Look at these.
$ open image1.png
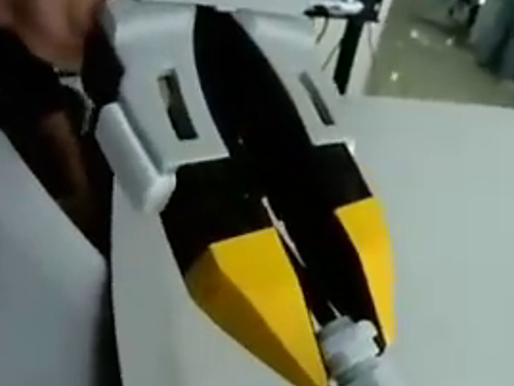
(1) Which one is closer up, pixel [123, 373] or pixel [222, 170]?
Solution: pixel [222, 170]
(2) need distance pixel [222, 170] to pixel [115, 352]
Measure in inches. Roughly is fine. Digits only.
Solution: 10
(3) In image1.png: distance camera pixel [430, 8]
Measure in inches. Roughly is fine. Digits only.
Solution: 151
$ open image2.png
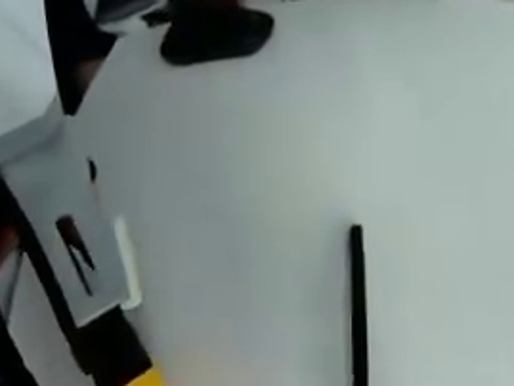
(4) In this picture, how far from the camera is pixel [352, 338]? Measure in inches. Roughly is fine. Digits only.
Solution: 6
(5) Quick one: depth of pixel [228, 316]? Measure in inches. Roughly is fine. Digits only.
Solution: 7
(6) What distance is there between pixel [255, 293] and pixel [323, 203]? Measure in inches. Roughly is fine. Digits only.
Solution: 2
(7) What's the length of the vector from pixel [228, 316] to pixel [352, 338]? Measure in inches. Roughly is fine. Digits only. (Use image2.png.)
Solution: 2
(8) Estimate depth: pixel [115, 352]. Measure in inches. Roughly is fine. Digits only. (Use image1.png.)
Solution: 11
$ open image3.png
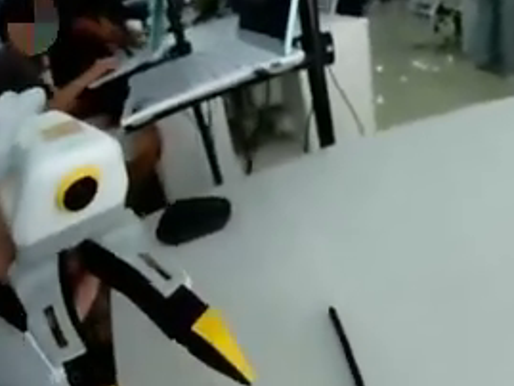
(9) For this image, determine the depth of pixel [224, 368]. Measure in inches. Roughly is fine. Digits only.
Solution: 8
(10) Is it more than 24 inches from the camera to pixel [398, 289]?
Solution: No.
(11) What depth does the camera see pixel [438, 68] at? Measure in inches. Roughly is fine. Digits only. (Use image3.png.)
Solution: 128
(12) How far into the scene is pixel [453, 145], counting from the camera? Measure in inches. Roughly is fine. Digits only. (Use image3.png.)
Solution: 21
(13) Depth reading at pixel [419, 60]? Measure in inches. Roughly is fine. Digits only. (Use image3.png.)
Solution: 138
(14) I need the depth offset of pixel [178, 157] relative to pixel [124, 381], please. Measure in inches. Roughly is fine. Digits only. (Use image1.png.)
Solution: -6
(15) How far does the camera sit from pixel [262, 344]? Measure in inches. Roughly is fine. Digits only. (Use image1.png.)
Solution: 4
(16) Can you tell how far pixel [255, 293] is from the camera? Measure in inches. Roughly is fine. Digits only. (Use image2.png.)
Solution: 7
